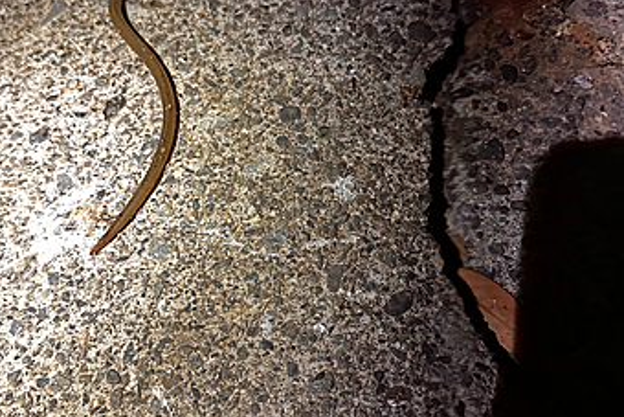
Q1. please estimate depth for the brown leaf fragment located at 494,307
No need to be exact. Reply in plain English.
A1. Measured from the camera, the brown leaf fragment located at 494,307 is 28 cm away.

